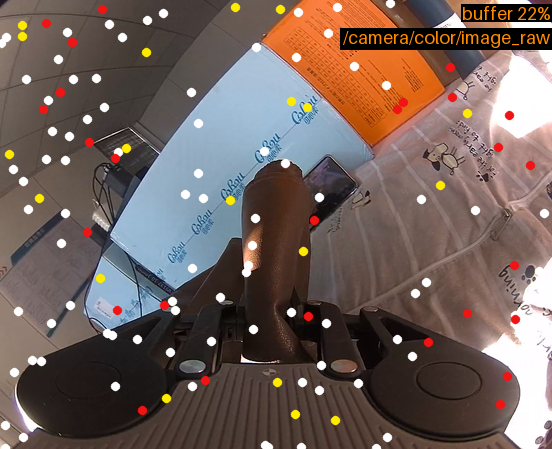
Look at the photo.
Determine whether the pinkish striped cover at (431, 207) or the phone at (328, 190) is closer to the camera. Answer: The pinkish striped cover.
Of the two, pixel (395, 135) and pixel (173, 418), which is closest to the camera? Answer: Pixel (173, 418).
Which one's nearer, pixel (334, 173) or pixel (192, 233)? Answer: Pixel (334, 173).
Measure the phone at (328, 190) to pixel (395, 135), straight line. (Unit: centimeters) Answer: 16.3cm.
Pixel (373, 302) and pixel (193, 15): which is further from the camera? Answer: Pixel (193, 15).
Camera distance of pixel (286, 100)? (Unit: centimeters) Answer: 36.4cm.
